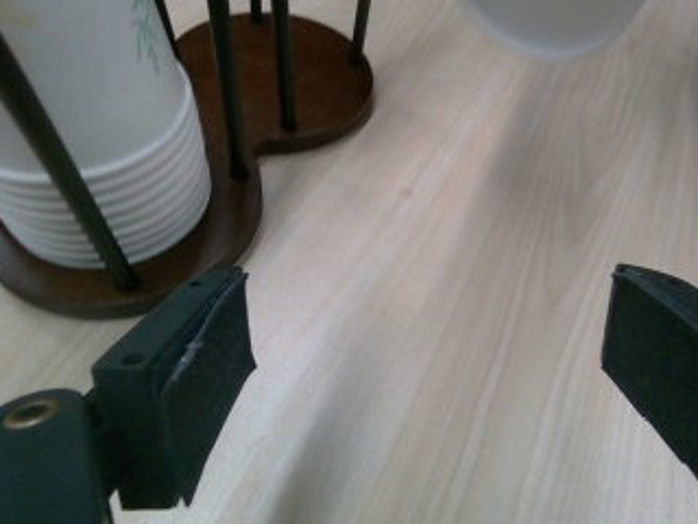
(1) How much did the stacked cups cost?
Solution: The photo can't tell me that
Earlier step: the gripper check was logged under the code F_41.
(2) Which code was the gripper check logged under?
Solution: The gripper check was logged under the code F_41.
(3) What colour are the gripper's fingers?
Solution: Very dark, almost black
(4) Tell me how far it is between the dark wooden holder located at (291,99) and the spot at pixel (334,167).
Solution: 1.5in
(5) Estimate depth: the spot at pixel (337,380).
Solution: 6.7in
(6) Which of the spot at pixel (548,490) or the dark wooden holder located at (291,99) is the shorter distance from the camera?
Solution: the spot at pixel (548,490)
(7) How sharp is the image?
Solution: The image looks somewhat soft and grainy, without crisp fine detail.
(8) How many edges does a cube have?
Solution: Twelve edges
